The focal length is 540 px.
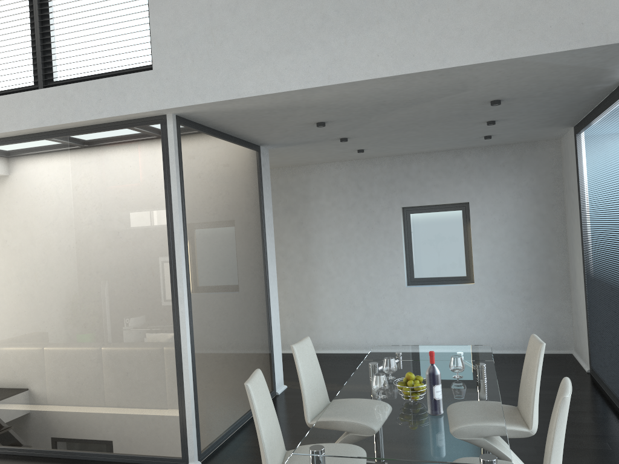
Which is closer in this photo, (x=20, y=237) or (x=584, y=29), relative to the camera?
(x=584, y=29)

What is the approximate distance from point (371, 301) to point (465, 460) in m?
5.24

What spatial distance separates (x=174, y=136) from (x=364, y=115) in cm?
161

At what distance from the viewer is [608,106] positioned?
4442mm

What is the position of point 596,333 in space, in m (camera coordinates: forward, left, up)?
(5.38, -2.88, -1.02)

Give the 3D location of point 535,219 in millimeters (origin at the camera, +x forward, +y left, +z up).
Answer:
(6839, -2888, 166)

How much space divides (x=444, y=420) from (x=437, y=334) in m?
4.65

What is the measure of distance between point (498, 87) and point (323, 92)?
4.28 ft

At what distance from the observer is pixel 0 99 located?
4.36 metres

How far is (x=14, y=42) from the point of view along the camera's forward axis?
14.8 ft

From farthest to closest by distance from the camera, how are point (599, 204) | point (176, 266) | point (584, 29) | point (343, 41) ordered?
point (599, 204)
point (176, 266)
point (343, 41)
point (584, 29)

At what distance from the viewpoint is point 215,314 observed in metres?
4.57

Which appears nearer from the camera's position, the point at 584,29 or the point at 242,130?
the point at 584,29

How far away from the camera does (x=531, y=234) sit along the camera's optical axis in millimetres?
6859

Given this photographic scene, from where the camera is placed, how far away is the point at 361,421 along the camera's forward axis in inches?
109

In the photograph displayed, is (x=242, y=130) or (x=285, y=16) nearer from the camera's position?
(x=285, y=16)

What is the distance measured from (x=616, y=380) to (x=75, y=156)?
5020mm

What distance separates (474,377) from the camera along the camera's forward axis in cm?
341

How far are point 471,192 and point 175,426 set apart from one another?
4766 millimetres

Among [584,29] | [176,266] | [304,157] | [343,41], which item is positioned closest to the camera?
[584,29]

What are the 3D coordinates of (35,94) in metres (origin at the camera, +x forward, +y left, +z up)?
(4.26, 2.17, 1.09)

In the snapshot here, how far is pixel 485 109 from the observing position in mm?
4654

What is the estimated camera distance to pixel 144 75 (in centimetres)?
397
